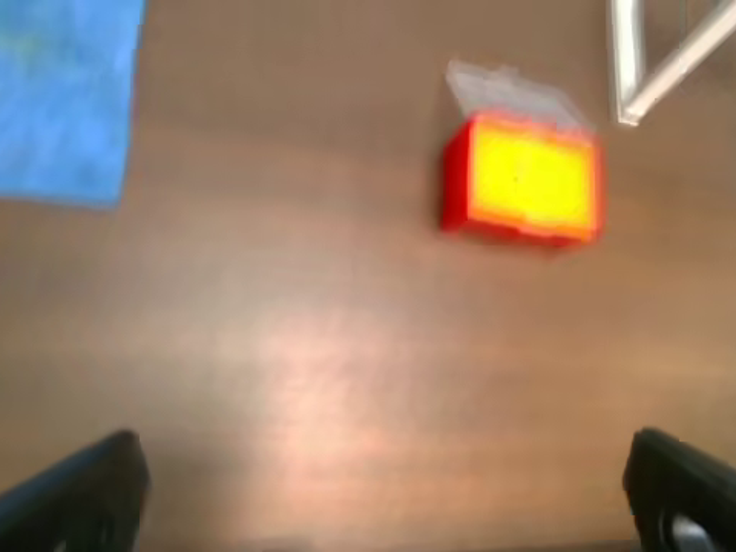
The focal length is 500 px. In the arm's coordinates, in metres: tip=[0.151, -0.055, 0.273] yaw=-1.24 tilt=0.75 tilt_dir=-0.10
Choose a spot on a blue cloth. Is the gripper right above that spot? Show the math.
Blue cloth: at (14, 66)
Where the gripper would land: (253, 397)
Error right in the picture ≈ -0.182 m
Error up in the picture ≈ 0.222 m
Picture right, in the arm's axes = (cos(yaw), sin(yaw)) = (cos(-1.24), sin(-1.24)) = (0.325, -0.946)
Picture up, in the arm's axes = (-sin(yaw), cos(yaw)) = (0.946, 0.325)
Move = error right × picture right + error up × picture up = -0.182 × (0.325, -0.946) + 0.222 × (0.946, 0.325) = (0.151, 0.244) m
New position = tip + move = (0.151, -0.055) + (0.151, 0.244) = (0.302, 0.189) m
Length of the move = √(0.151² + 0.244²) = 0.287 m
Lined up (within 0.02 m)? 0.287 ≥ 0.02, so no
